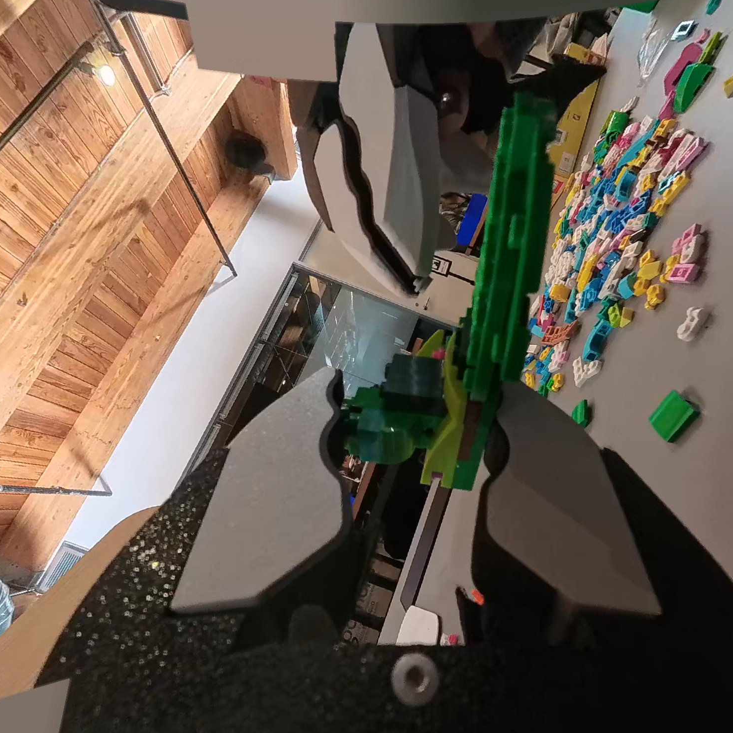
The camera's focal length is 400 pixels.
Which would the camera see as farther away: pixel x=174, y=495 or pixel x=307, y=230?
[a] pixel x=174, y=495
[b] pixel x=307, y=230
Answer: [b] pixel x=307, y=230
What distance separates pixel x=307, y=230 from pixel x=174, y=495?
[a] 499 cm
[b] 819 cm
Answer: [a] 499 cm
which of pixel x=419, y=599 and pixel x=205, y=231 does the camera see from farther away
[a] pixel x=419, y=599
[b] pixel x=205, y=231
Answer: [b] pixel x=205, y=231
Pixel x=117, y=141 further away than pixel x=149, y=376?
[a] No
[b] Yes
Answer: [a] No
Distance of pixel x=484, y=571 from the lens?
[a] 7 cm
[b] 10 cm
[c] 5 cm
[d] 14 cm
Answer: [a] 7 cm
